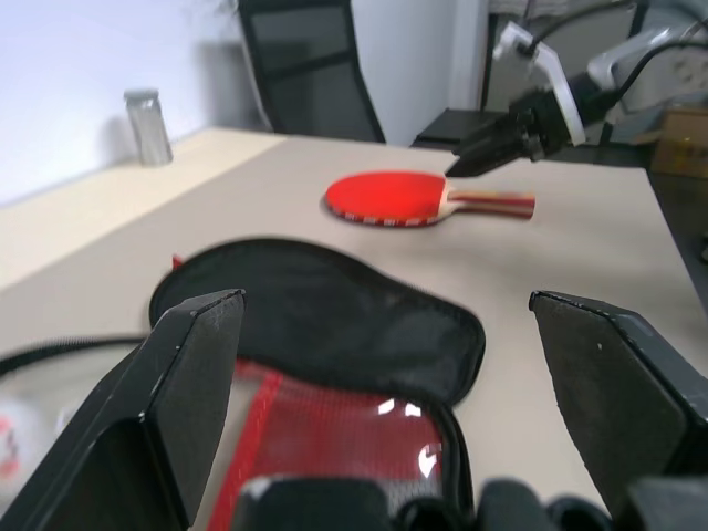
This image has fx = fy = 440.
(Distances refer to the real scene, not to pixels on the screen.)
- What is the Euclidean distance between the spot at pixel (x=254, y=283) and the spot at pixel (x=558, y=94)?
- 0.293 m
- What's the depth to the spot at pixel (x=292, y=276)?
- 0.398 m from the camera.
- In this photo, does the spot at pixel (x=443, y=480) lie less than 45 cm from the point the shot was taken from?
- Yes.
